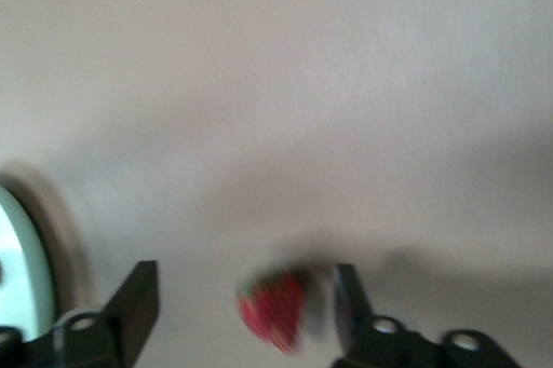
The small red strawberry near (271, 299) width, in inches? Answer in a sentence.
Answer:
The small red strawberry near (271, 299) has a width of 1.2 inches.
